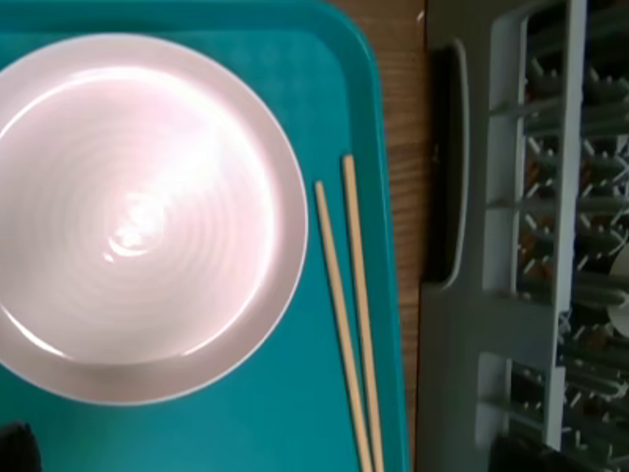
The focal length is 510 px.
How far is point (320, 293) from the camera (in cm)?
31.7
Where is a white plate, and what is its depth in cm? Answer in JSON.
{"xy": [118, 197], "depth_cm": 26.7}
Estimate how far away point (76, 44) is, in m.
0.239
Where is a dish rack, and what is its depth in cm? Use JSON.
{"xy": [598, 154], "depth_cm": 36.2}
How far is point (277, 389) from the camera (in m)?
0.314
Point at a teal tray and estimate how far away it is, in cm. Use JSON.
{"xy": [209, 471], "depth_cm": 30.4}
